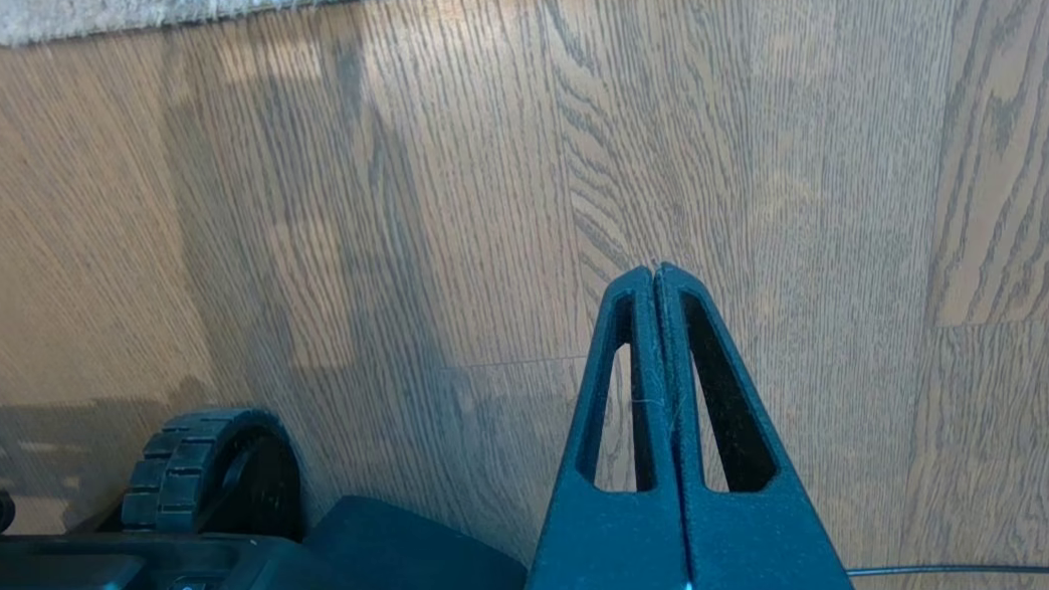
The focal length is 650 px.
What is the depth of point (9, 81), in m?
0.438
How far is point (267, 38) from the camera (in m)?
0.420
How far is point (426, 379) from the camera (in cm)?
52.4
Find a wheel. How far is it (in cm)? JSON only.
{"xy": [218, 474], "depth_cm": 46.0}
